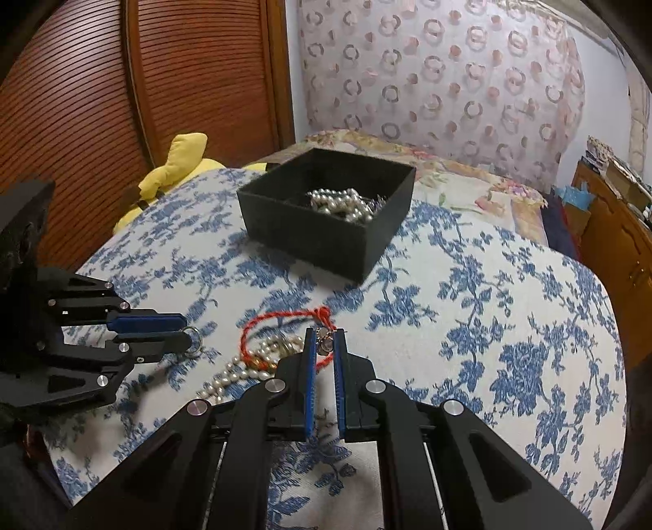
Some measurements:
<question>In three-dimensional space, how far apart are the point at (x=182, y=177) and the point at (x=483, y=161) (mm)? No need to be exact.</question>
<answer>1992</answer>
<question>What is the range offset of the point at (x=375, y=257) behind the point at (x=502, y=365) (mm)? No need to be exact.</question>
<answer>64</answer>
<question>If I'm looking through this camera, how far away is the point at (x=184, y=465) (mm)? No need to be exact.</question>
<answer>42</answer>
<question>I want to know how far the point at (x=502, y=365) is from the point at (x=375, y=257). Give it in mm. No need to be exact.</question>
<answer>133</answer>
<question>How far from the camera would you say the point at (x=182, y=177) is (mm)? No need to be exact.</question>
<answer>576</answer>
<question>The point at (x=483, y=161) or the point at (x=235, y=144), which one's closer?</question>
<answer>point at (x=235, y=144)</answer>
<question>How far is the point at (x=450, y=313) from where the picture was taken (mm)? No need to be exact.</question>
<answer>175</answer>
<question>Tell me how far it is between the point at (x=184, y=465) and the point at (x=450, y=313). Give it in mm. No need to be exact.</question>
<answer>188</answer>
